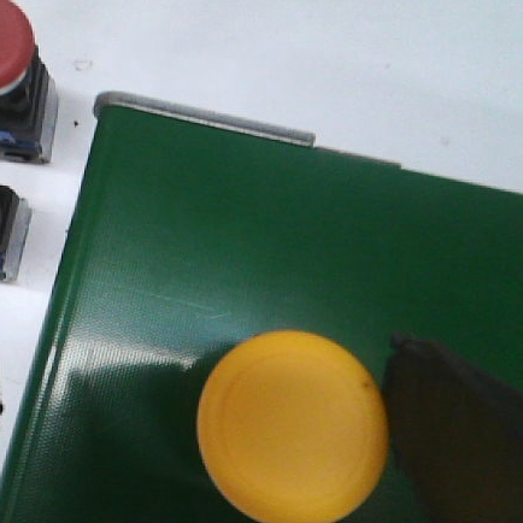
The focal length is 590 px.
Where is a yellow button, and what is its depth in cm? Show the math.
Pixel: (292, 428)
Edge pixels: (197, 444), (386, 416)
Apparent size = √((386 - 197)² + (444 - 416)²) = 191 px
Real size ≈ 3.8 cm
Depth = focal length · real size / apparent size = 590 · 3.8 / 191 = 11.7 cm
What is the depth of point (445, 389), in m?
0.094
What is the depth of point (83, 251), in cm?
20.5
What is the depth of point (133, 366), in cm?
19.7
